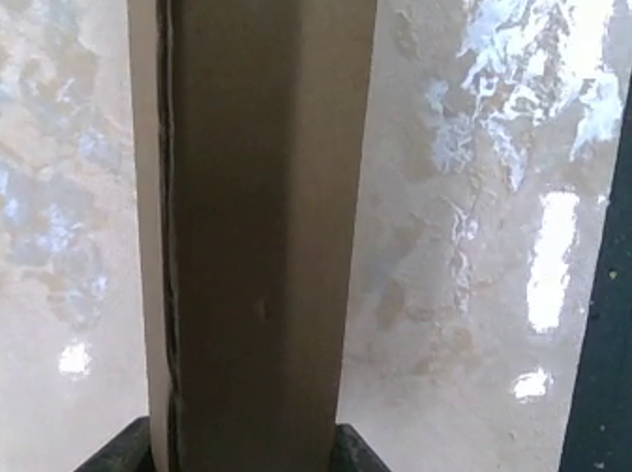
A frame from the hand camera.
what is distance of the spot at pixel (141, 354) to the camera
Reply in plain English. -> That's 277 mm.
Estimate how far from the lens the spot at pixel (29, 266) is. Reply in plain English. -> 272 mm from the camera.
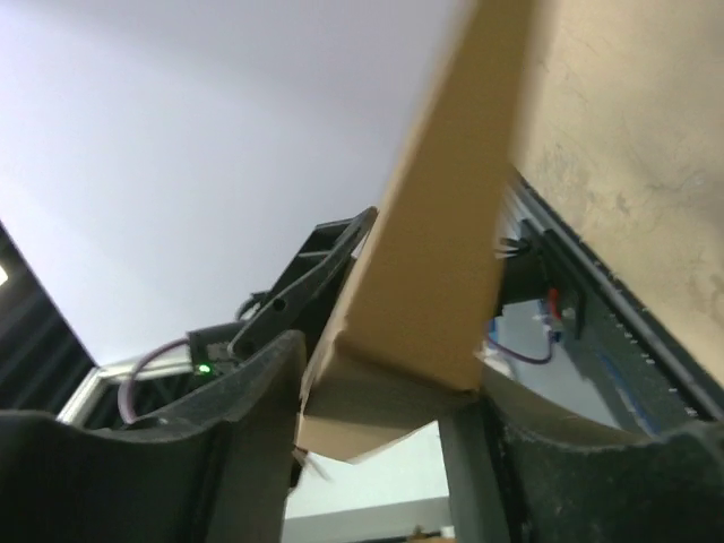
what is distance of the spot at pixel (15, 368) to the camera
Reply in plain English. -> That's 2793 mm.
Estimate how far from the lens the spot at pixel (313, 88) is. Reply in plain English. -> 723 mm from the camera.
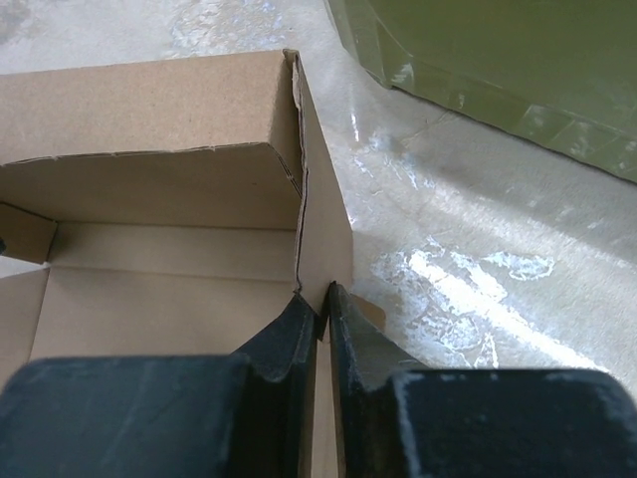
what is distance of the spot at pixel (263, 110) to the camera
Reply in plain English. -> That's 112 mm.
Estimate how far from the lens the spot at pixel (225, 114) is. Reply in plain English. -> 115 mm from the camera.
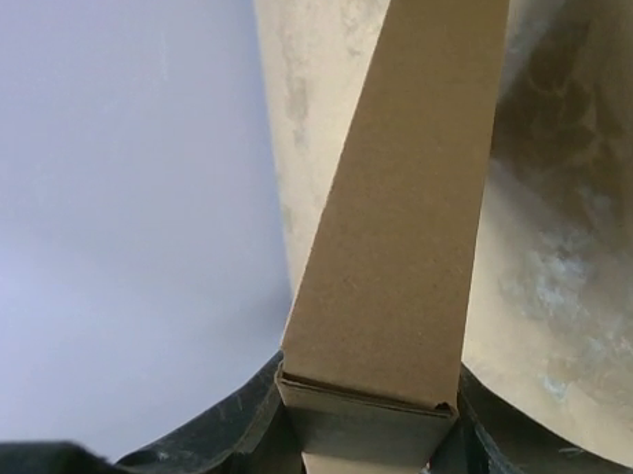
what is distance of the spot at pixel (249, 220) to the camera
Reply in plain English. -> That's 792 mm.
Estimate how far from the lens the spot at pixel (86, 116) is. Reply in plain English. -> 714 mm from the camera.
